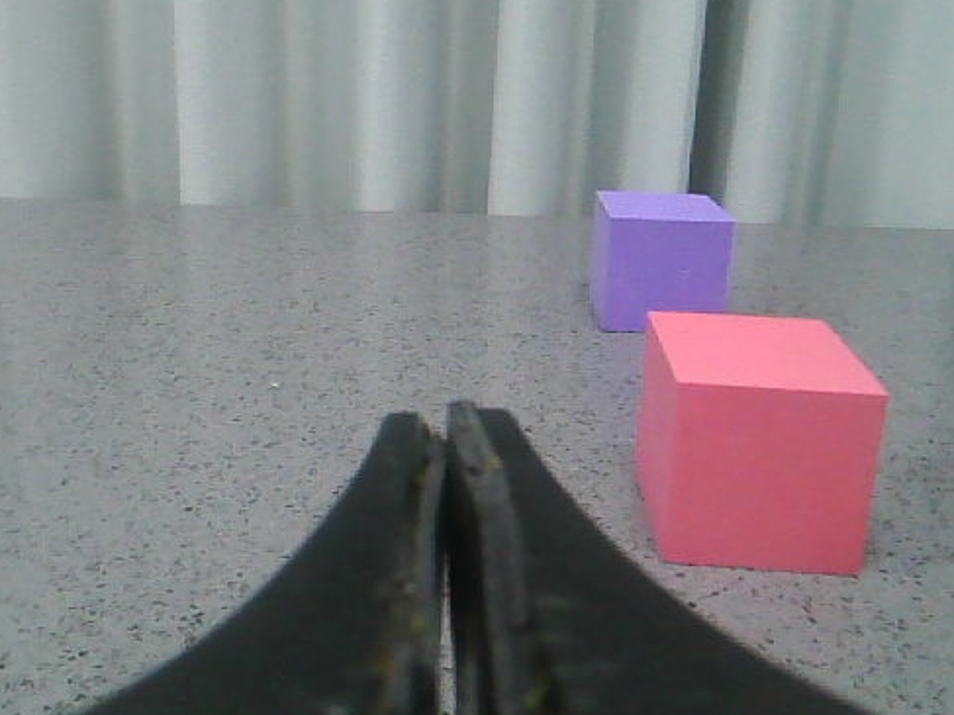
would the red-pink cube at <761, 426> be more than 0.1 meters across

Nope.

